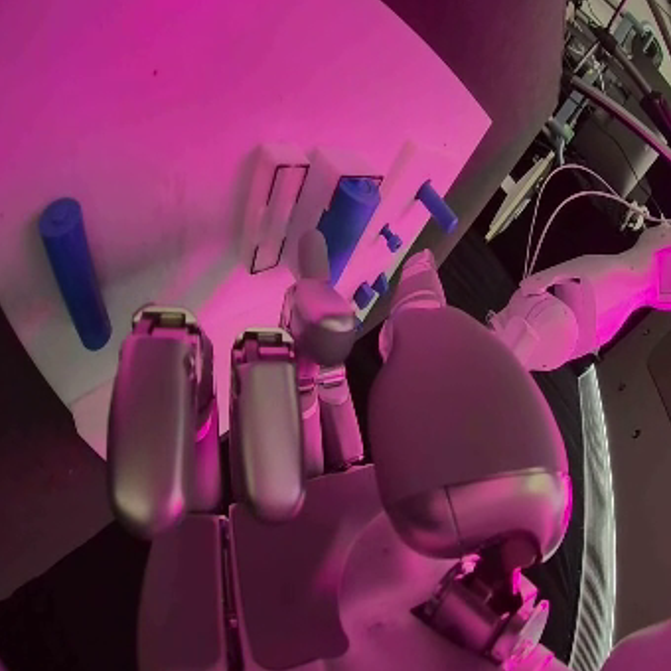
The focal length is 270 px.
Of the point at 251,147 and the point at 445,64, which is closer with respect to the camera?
the point at 251,147

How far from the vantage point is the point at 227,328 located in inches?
7.03

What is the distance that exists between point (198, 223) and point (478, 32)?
200 millimetres

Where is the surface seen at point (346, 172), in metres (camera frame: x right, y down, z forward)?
(0.004, -0.063, 0.117)

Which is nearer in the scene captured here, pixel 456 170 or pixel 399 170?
pixel 399 170

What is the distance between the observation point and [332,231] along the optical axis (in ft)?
0.446

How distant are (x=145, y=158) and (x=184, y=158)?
0.015 m

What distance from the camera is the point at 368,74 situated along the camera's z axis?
10.0cm

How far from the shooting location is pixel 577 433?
5.179 ft

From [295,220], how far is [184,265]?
57mm

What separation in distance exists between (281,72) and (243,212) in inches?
2.16

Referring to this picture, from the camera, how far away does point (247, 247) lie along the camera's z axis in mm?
127

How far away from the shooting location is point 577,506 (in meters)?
1.185

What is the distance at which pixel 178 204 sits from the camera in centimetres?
9.0

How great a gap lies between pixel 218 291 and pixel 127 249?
0.203ft

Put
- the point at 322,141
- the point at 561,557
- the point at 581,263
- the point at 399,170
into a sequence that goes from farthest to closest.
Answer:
the point at 561,557
the point at 581,263
the point at 399,170
the point at 322,141

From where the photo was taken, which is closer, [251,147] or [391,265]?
[251,147]

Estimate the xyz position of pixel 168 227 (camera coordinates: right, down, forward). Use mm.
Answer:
(-69, -34, 93)

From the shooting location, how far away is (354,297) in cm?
30.5

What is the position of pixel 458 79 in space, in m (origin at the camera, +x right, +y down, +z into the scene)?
(0.087, -0.149, 0.142)

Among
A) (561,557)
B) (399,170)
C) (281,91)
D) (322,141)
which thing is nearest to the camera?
(281,91)

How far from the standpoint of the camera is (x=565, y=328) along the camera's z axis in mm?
249

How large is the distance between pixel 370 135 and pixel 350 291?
6.39 inches
